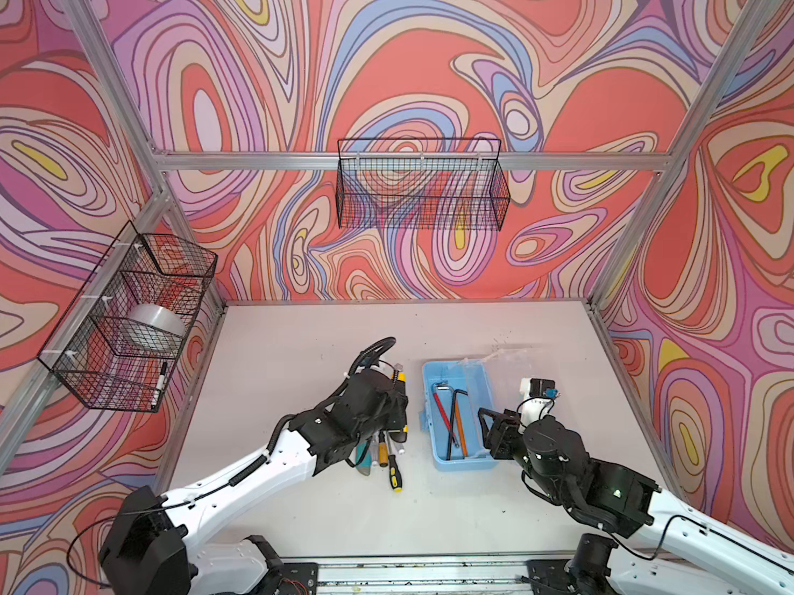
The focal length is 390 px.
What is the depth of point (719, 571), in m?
0.46
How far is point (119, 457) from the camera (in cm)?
81.5
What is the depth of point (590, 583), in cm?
64.9
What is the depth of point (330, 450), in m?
0.56
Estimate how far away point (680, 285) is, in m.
0.91
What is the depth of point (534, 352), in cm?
97.3
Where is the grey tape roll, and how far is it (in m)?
(156, 329), 0.709 m
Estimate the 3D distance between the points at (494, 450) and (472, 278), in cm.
69.8
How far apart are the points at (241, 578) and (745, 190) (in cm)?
111.9
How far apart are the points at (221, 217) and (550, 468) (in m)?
0.98
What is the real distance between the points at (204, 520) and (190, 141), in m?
0.85
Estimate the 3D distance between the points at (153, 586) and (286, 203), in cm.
88.0
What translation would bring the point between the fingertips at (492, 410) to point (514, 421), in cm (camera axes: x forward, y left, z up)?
-9.1, -1.3, 0.0
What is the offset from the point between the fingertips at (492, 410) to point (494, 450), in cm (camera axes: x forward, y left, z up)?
-9.6, 2.1, -4.7
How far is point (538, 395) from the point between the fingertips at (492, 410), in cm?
13.3
